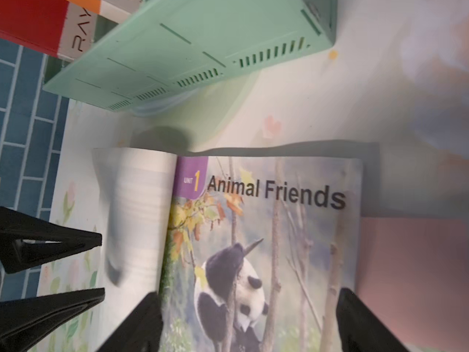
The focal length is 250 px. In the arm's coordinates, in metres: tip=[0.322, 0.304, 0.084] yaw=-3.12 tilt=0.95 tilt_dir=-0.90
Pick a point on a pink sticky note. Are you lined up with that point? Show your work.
Pink sticky note: at (415, 281)
Spot straight below the gripper: (313, 271)
Gap right in the picture ≈ 0.048 m
Gap up in the picture ≈ 0.000 m
Picture right, in the arm's axes = (cos(yaw), sin(yaw)) = (cos(-3.12), sin(-3.12)) = (-1.000, -0.022)
Picture up, in the arm's axes = (-sin(yaw), cos(yaw)) = (0.022, -1.000)
Move = gap right × picture right + gap up × picture up = 0.048 × (-1.000, -0.022) + 0.000 × (0.022, -1.000) = (-0.048, -0.001) m
New position = tip + move = (0.322, 0.304) + (-0.048, -0.001) = (0.274, 0.303) m
Distance to move = √((-0.048)² + (-0.001)²) = 0.048 m
Lined up (within 0.02 m)? 0.048 ≥ 0.02, so no
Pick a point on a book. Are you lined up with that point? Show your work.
Book: at (215, 225)
Spot straight below the gripper: (313, 271)
Gap right in the picture ≈ -0.078 m
Gap up in the picture ≈ 0.023 m
Picture right, in the arm's axes = (cos(yaw), sin(yaw)) = (cos(-3.12), sin(-3.12)) = (-1.000, -0.022)
Picture up, in the arm's axes = (-sin(yaw), cos(yaw)) = (0.022, -1.000)
Move = gap right × picture right + gap up × picture up = -0.078 × (-1.000, -0.022) + 0.023 × (0.022, -1.000) = (0.079, -0.021) m
New position = tip + move = (0.322, 0.304) + (0.079, -0.021) = (0.401, 0.283) m
Distance to move = √(0.079² + (-0.021)²) = 0.082 m
Lined up (within 0.02 m)? 0.082 ≥ 0.02, so no
